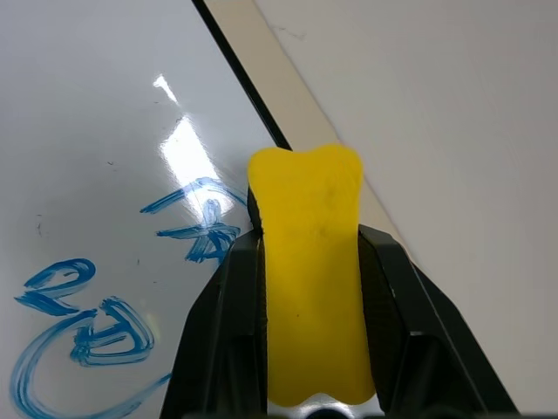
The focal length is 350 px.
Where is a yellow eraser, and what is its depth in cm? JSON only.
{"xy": [305, 191], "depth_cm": 9.1}
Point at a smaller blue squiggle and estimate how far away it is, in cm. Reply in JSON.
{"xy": [41, 298], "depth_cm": 10.6}
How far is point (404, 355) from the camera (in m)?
0.063
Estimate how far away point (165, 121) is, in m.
0.127
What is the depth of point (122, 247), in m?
0.114
